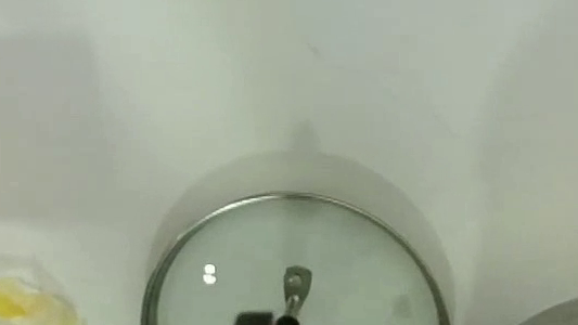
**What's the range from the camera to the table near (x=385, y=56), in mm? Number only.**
397

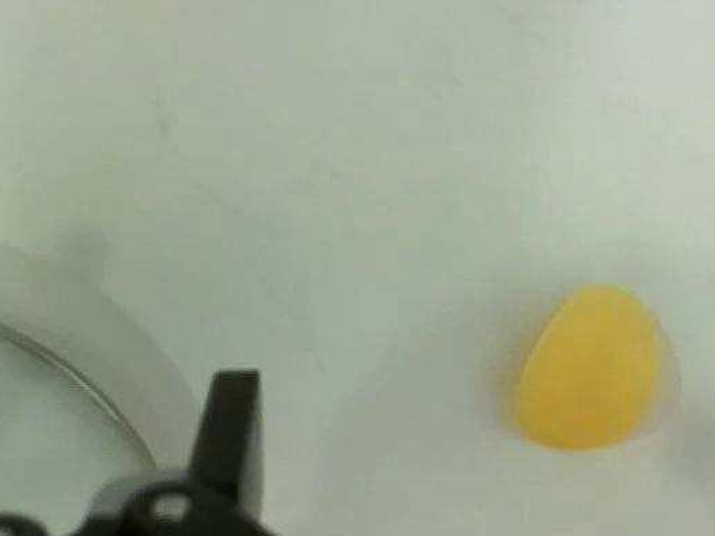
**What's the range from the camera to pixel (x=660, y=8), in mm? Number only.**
266

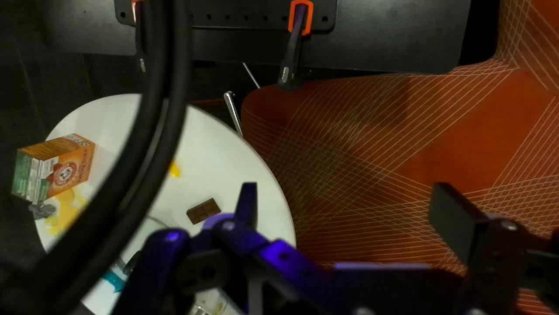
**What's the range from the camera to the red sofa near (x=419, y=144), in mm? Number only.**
815

